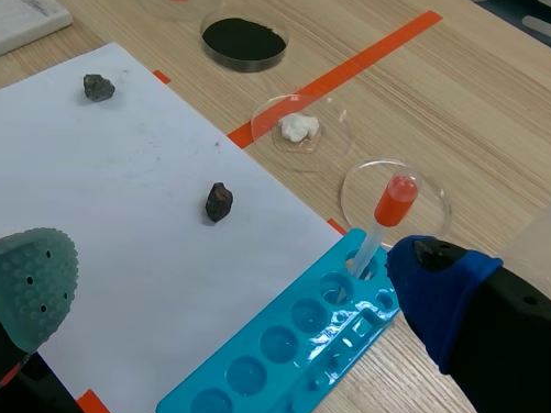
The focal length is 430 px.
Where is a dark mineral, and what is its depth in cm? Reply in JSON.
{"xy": [219, 202], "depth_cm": 31.3}
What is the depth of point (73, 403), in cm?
25.1
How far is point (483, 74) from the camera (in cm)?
45.7
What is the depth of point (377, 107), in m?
0.411
